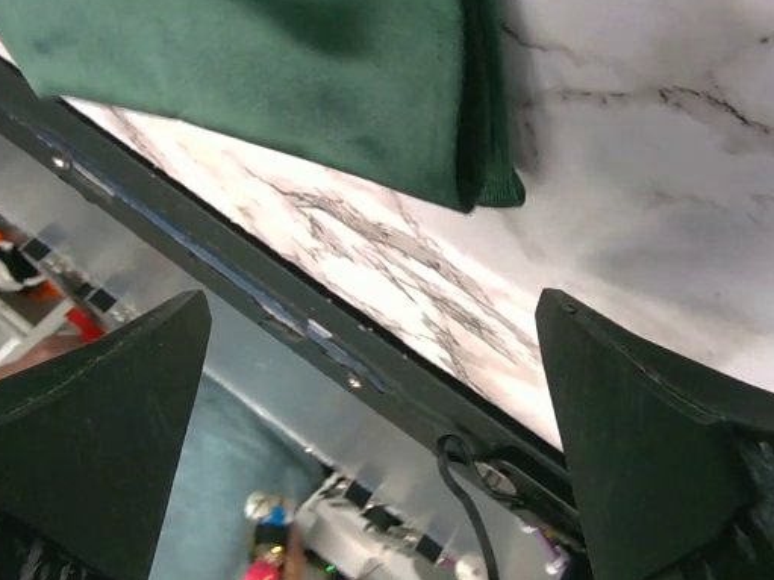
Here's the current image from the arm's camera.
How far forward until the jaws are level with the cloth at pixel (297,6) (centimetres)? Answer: 4.5 centimetres or so.
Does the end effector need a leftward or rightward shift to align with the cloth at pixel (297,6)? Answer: Left, as far as I can tell.
